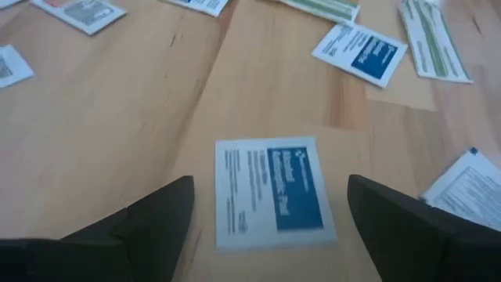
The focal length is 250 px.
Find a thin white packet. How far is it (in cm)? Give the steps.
Pixel: (354, 48)
Opposite edges: (327, 35), (396, 67)
Apparent size = sqrt((396 - 327)^2 + (67 - 35)^2) = 76 px
Real size ≈ 5.0 cm
Depth = focal length * real size / apparent size = 250 * 5.0 / 76 = 16.4 cm
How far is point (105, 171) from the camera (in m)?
0.113
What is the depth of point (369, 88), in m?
0.151
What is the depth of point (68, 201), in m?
0.105
